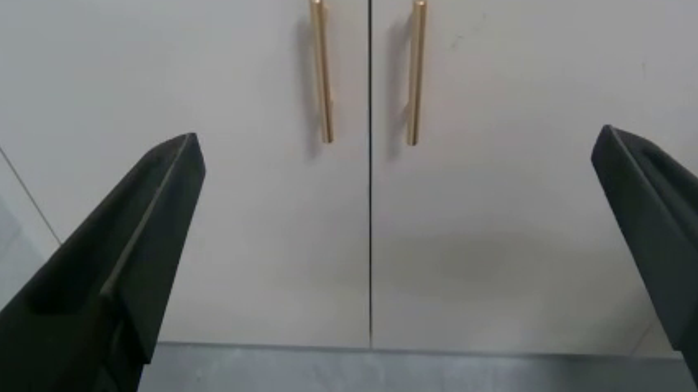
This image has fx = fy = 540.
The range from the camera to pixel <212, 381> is 0.908 m.
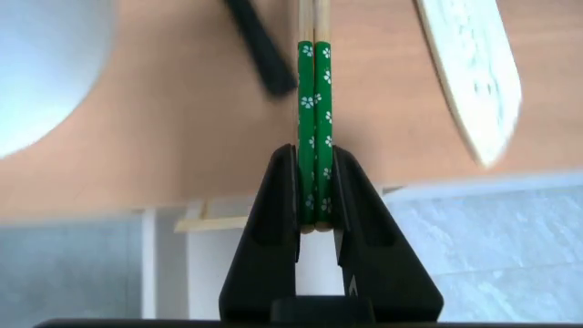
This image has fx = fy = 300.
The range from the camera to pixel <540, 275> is 0.874 m.
